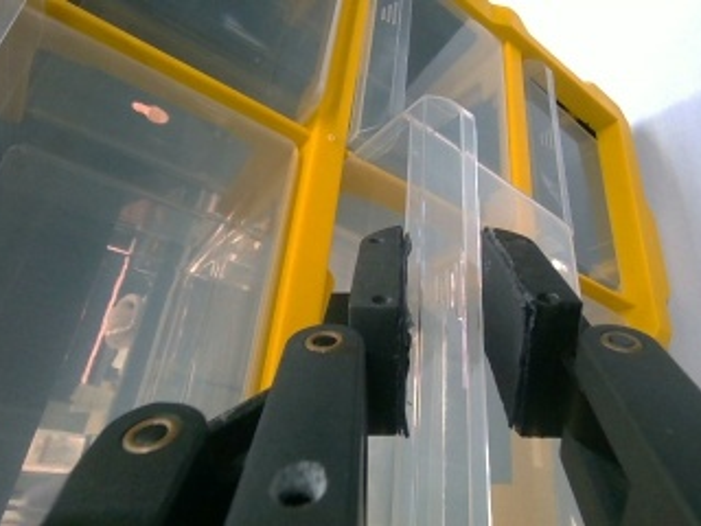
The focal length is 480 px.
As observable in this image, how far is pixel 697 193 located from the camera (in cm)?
24.8

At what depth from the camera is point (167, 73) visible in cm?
13.2

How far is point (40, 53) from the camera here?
0.131 m

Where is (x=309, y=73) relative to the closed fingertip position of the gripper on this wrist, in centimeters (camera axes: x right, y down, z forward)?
(-3.3, -6.3, 4.4)

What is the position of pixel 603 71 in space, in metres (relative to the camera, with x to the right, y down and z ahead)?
(0.187, -0.141, 0.333)

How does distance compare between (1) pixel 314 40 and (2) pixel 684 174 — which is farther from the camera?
(2) pixel 684 174

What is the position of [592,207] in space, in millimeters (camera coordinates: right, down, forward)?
(139, -32, 261)

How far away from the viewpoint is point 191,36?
0.448ft

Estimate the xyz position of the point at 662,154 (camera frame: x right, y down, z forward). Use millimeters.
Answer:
(191, -66, 273)

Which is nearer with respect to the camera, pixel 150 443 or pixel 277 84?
pixel 150 443

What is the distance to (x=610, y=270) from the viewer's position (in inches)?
9.62

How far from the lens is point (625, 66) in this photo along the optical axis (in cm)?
31.8

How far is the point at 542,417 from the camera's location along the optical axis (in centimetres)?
8.1

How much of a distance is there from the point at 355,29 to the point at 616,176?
0.614 feet

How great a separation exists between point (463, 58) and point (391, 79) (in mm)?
95

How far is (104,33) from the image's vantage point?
125mm

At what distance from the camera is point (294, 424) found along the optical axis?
0.060 metres

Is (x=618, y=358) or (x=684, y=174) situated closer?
(x=618, y=358)

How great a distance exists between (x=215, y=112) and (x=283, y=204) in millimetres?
32

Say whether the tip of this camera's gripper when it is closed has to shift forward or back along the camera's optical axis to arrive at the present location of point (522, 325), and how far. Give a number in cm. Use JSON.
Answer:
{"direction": "back", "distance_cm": 3.2}

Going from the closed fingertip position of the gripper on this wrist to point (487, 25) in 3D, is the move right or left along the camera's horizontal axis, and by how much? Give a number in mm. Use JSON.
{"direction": "right", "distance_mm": 50}

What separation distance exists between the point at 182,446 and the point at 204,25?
0.122 m

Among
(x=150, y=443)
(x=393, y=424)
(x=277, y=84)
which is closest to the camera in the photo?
(x=150, y=443)

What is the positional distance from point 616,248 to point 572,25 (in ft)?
0.750

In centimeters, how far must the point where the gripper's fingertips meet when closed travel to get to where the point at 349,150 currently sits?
6.1

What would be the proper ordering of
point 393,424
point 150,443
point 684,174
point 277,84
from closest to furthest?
point 150,443 < point 393,424 < point 277,84 < point 684,174
